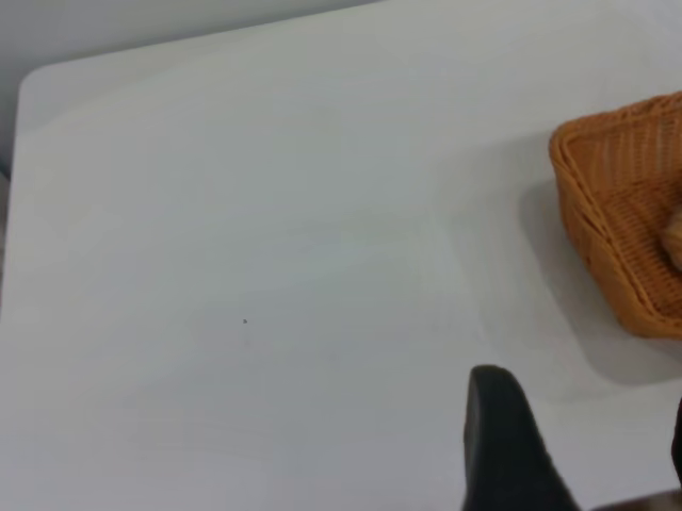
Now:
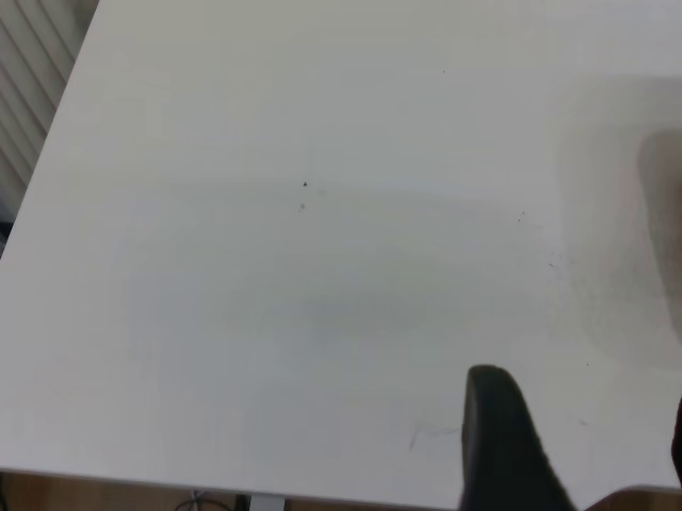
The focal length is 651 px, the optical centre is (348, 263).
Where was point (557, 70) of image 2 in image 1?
[431, 154]
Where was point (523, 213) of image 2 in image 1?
[439, 292]
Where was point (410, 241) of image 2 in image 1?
[351, 346]
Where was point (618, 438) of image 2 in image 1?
[570, 470]
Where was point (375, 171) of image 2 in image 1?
[303, 291]
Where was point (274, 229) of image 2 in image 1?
[230, 371]
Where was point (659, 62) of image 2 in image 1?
[513, 122]
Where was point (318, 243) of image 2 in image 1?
[272, 372]
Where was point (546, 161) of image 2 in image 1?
[444, 239]
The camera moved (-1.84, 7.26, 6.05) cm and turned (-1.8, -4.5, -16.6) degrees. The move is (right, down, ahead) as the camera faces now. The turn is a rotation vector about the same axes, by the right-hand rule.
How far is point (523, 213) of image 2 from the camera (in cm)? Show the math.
Match in image 1: (439, 292)
Lens distortion: small
Without the rotation = (439, 292) rotated by (1.8, 4.5, 16.6) degrees = (482, 305)
Parallax in y = 305 - 213 = 92 px
Pixels from centre = 305 - 263 = 42 px
Depth = (focal length * move down - pixels from centre * move ahead) / parallax = (651 * 7.26 - 42 * 6.05) / 92 = (4726.26 - 254.1) / 92 = 4472.16 / 92 = 48.6 cm
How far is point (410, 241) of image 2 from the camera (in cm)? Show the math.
Match in image 1: (351, 346)
Lens distortion: small
Without the rotation = (351, 346) rotated by (1.8, 4.5, 16.6) degrees = (381, 330)
Parallax in y = 330 - 241 = 89 px
Pixels from centre = 330 - 263 = 67 px
Depth = (focal length * move down - pixels from centre * move ahead) / parallax = (651 * 7.26 - 67 * 6.05) / 89 = (4726.26 - 405.35) / 89 = 4320.91 / 89 = 48.5 cm
